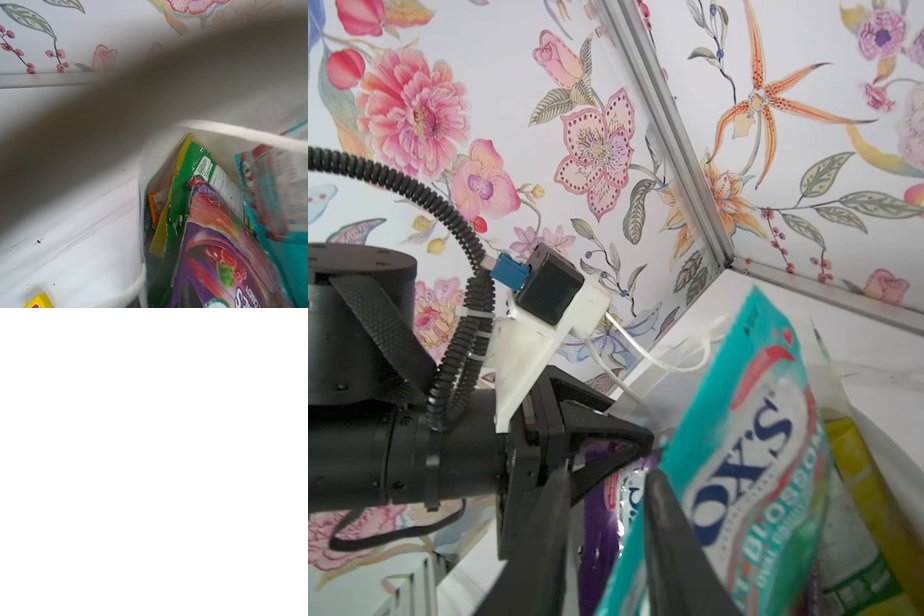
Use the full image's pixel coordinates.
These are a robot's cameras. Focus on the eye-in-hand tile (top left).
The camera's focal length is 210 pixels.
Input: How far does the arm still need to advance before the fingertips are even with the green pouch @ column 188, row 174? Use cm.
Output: That'd be 12.7 cm.
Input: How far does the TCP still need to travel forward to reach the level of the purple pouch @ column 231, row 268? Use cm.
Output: Looks like 3.9 cm.
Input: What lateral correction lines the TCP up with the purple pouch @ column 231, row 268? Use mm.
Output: 48 mm right.
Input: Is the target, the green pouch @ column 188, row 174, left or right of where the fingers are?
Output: right
